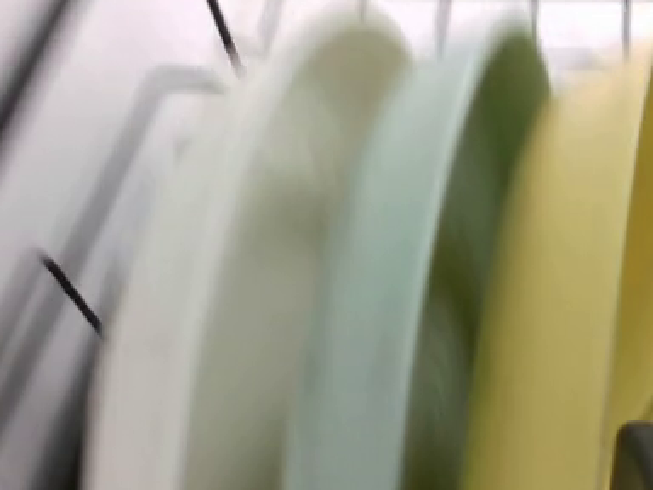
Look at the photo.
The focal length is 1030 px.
i need the depth for the yellow plate at 568,332
(in centimeters) A rough figure will do. Write numbers in words.
Answer: twelve centimetres
Please estimate how far the spot at pixel 381,194 lies from the spot at pixel 521,300. (in centimeters) A rough figure will do. Write numbers in words.
Answer: two centimetres
Estimate the distance from the camera to the spot at pixel 381,194. (in centimeters) A rough figure will do. Write numbers in words.
Answer: thirteen centimetres
Is the spot at pixel 504,344 out past 20 centimetres from the camera? Reply YES or NO.
Answer: NO
Given 30 centimetres, is the spot at pixel 488,398 nearer the camera than that? Reply YES or NO.
Answer: YES
